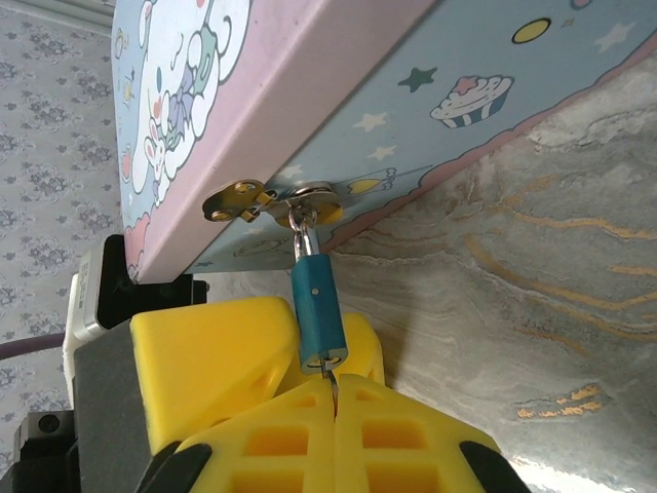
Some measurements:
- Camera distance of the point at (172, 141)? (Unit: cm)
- 10.2 centimeters
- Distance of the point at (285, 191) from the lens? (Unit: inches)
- 3.9 inches
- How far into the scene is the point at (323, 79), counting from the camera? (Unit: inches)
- 2.5 inches
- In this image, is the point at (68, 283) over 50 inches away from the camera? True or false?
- false
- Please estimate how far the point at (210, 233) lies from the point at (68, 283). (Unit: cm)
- 61.8 centimeters
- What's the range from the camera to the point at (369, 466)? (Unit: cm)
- 5.8 centimeters
